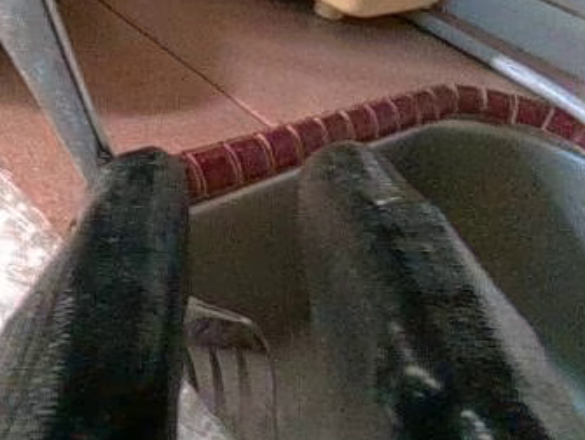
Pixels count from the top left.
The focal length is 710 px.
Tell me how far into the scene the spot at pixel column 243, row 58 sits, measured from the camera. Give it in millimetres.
It's about 348mm away.
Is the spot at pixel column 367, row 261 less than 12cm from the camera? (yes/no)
Yes
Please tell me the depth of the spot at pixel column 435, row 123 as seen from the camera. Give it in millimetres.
Roughly 382mm.
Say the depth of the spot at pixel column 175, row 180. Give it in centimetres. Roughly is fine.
Depth: 9cm.
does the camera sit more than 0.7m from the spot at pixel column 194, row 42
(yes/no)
No
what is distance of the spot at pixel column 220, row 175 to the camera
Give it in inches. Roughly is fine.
Close to 11in.
